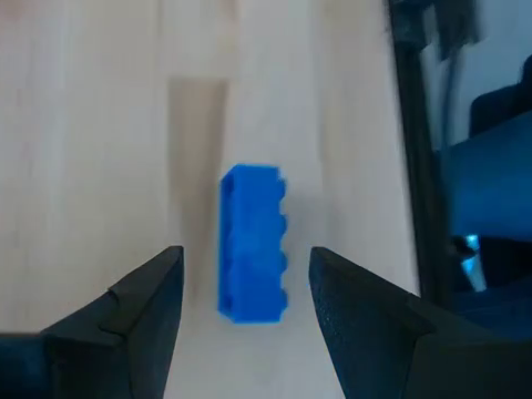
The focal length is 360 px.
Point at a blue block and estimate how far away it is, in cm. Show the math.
Location: (252, 244)
Opposite edges: (253, 164), (253, 324)
Size in the image = 324 − 164 = 160 px
True size ≈ 6.5 cm
Distance from the camera = focal length × true size / size in the image = 360 × 6.5 / 160 = 14.6 cm
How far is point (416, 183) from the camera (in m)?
0.20
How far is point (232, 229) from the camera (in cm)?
14.9
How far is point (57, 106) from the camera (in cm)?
17.1
